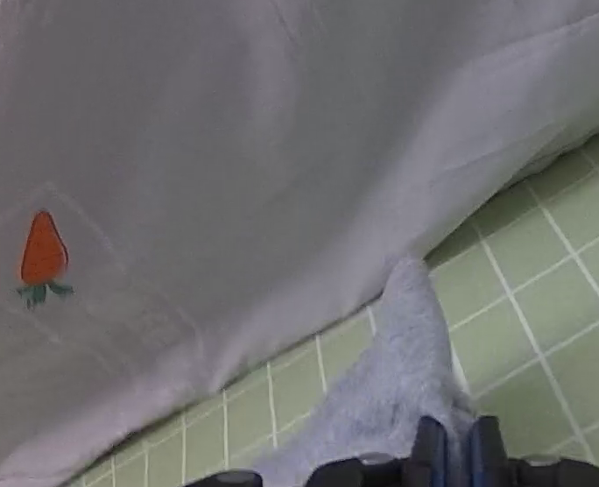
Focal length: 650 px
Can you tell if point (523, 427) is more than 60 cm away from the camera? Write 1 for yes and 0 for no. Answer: 0
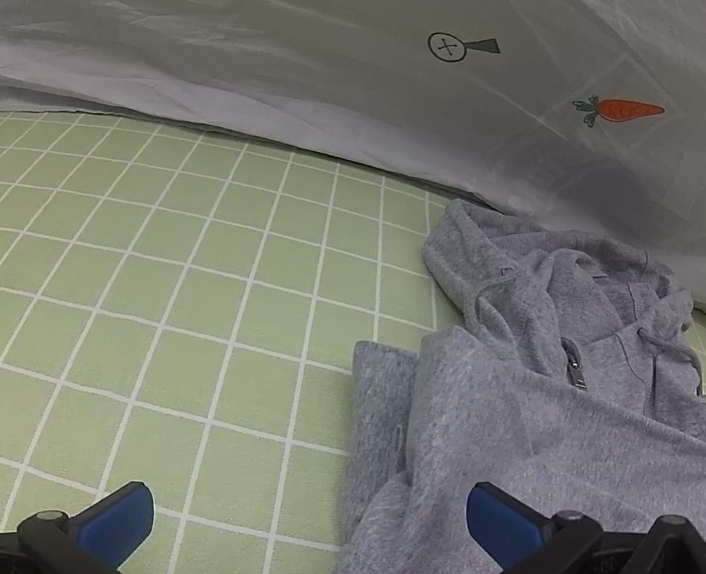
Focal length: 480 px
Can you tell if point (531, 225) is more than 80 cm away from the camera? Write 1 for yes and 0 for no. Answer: 0
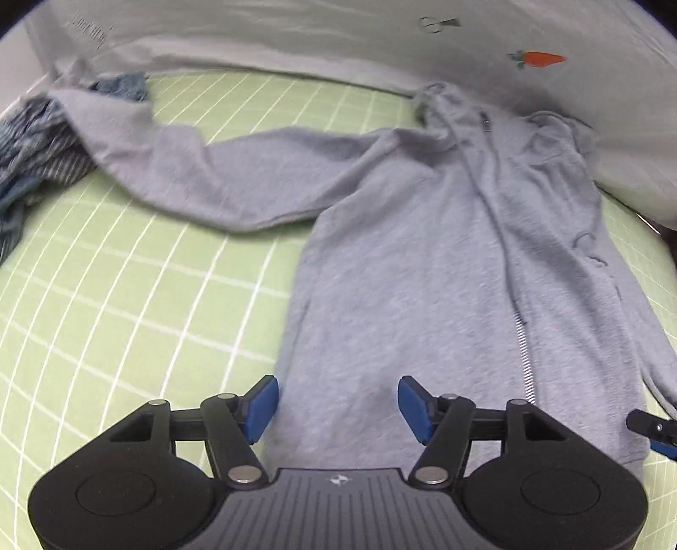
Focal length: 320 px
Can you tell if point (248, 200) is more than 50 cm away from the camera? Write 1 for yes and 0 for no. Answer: 0
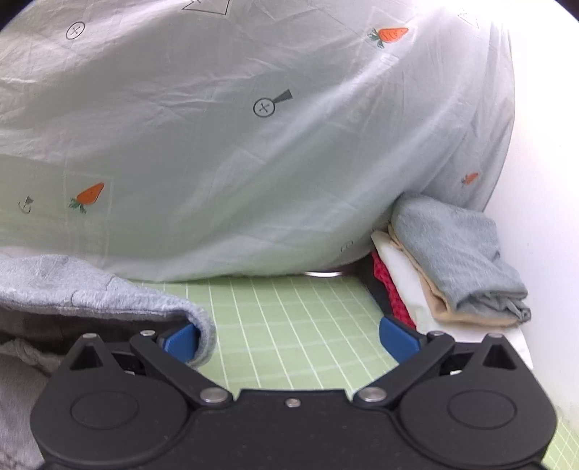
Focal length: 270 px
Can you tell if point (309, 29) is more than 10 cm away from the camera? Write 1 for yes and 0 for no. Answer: 1
